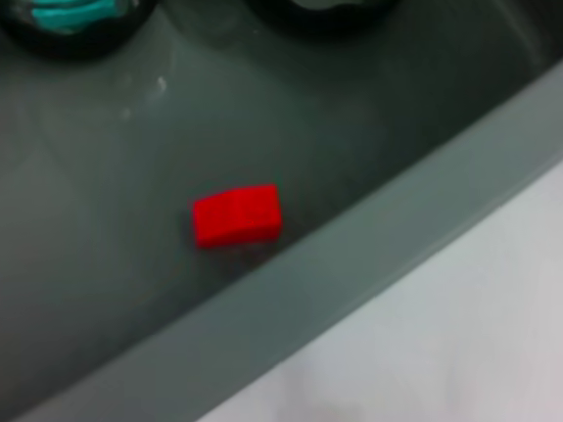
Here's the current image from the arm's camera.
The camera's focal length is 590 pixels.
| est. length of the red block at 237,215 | 0.033 m |
